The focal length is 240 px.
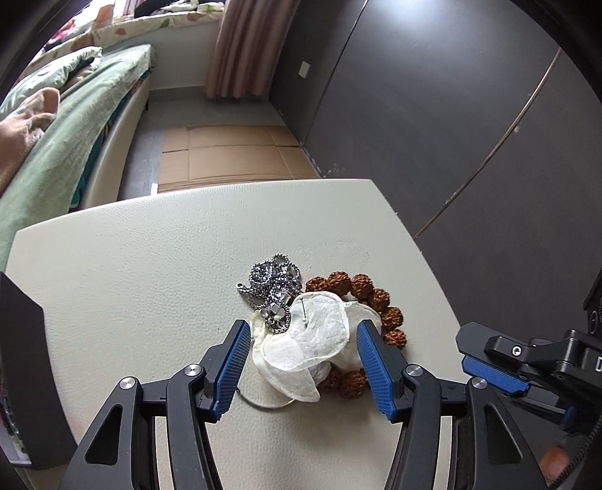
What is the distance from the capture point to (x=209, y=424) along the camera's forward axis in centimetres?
10.0

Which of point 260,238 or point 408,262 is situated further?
point 408,262

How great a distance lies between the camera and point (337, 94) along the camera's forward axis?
80.7 centimetres

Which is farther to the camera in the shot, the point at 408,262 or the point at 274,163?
the point at 274,163

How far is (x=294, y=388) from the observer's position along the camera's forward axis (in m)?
0.110

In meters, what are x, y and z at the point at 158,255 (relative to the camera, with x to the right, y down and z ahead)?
(-0.106, 0.006, 0.152)

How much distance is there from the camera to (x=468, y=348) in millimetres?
89

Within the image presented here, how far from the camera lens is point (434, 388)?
5.9cm

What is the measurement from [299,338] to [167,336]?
3.32 inches

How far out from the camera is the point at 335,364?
0.415ft

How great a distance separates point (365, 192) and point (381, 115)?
1.824ft

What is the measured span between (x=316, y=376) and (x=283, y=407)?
32 millimetres

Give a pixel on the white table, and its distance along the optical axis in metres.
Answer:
[147, 265], 0.145 metres

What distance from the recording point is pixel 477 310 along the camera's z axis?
0.443 meters

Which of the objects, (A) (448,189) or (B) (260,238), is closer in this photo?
(B) (260,238)

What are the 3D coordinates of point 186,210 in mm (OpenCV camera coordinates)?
(-97, -31, 182)

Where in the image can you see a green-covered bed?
(67,123)

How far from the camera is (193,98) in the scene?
1.253 meters

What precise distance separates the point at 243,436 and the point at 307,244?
6.04 inches
